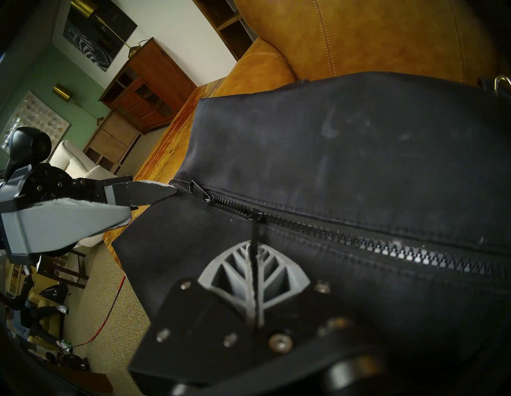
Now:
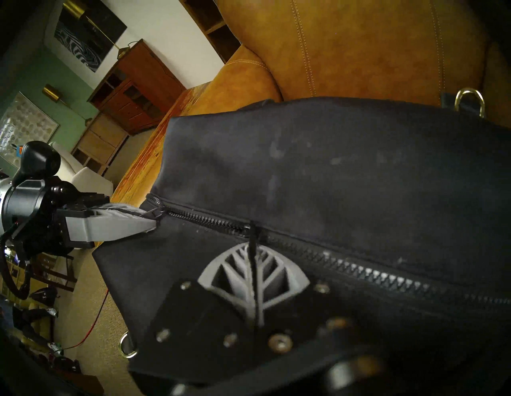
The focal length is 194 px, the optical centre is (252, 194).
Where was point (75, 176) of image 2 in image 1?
[88, 173]
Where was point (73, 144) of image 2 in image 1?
[85, 143]
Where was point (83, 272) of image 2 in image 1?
[94, 269]
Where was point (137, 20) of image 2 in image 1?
[148, 18]
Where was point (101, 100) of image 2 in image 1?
[113, 99]
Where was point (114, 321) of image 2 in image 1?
[125, 318]
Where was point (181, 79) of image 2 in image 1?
[192, 77]
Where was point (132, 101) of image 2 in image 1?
[143, 100]
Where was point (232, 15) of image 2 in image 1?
[247, 6]
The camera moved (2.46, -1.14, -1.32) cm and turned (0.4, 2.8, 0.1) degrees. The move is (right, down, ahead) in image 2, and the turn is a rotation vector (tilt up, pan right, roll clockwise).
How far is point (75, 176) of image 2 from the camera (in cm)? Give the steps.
Same point in image 1: (88, 173)
Lens distortion: too large to triangulate
Depth ≈ 180.0 cm
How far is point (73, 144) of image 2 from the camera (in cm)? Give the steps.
Same point in image 1: (85, 143)
Lens distortion: too large to triangulate
Depth ≈ 287.7 cm
